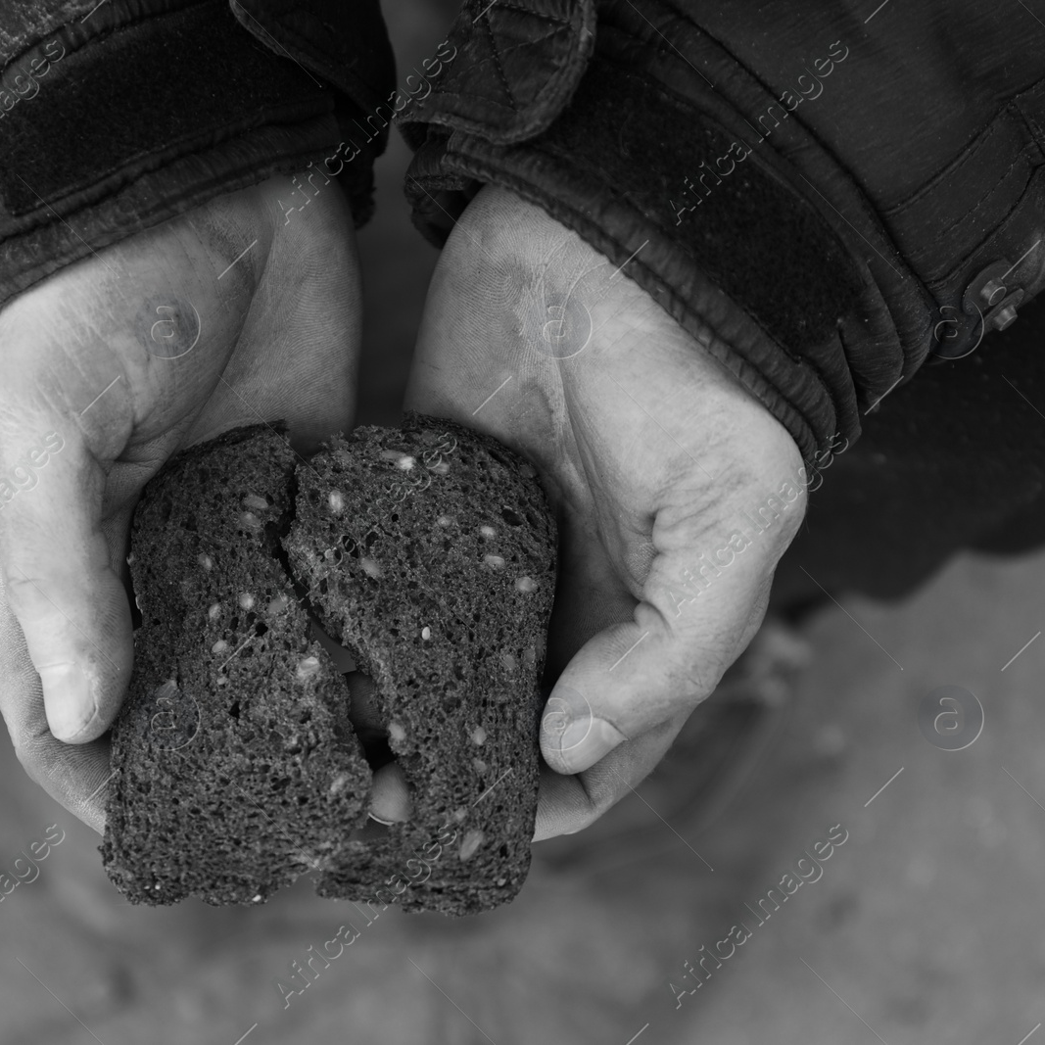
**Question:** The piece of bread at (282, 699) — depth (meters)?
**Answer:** Approximately 0.333 meters

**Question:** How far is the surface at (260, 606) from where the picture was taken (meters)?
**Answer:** Approximately 0.339 meters

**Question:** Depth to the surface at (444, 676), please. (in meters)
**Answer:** Approximately 0.342 meters

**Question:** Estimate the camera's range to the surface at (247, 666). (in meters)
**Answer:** Approximately 0.337 meters

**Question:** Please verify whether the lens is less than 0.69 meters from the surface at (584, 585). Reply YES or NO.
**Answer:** YES

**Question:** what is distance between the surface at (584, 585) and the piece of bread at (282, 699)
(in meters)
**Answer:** Approximately 0.088 meters

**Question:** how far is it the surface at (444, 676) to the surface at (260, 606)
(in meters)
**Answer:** Approximately 0.043 meters

